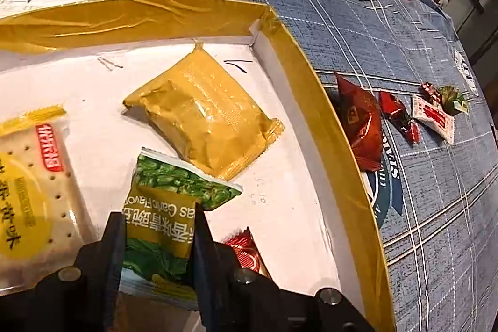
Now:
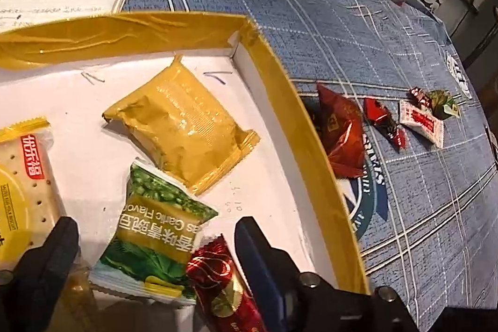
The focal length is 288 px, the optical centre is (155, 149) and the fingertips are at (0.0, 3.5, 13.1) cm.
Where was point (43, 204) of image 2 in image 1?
[62, 198]
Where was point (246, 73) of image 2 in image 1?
[267, 62]
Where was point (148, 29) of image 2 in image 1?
[168, 13]
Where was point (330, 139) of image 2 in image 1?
[351, 132]
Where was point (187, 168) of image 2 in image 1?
[213, 156]
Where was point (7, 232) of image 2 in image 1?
[23, 229]
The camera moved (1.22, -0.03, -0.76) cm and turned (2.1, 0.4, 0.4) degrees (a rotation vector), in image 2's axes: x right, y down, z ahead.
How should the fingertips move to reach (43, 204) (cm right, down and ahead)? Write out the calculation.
Match in image 1: (62, 198)
Lens distortion: too large to triangulate
Depth by eye: about 13.8 cm
Right of the camera: about -5.8 cm
Down from the camera: about 2.8 cm
Offset = (right, down, depth) - fingertips = (-5.8, 2.8, 13.8) - (0.0, 3.5, 13.1) = (-5.8, -0.7, 0.7) cm
Is that point where the fingertips would close? no
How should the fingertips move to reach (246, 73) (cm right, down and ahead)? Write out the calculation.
Match in image 1: (267, 62)
Lens distortion: too large to triangulate
Depth by eye: about 20.9 cm
Right of the camera: about 7.0 cm
Down from the camera: about -5.8 cm
Offset = (right, down, depth) - fingertips = (7.0, -5.8, 20.9) - (0.0, 3.5, 13.1) = (7.0, -9.3, 7.8) cm
Is that point where the fingertips would close? no
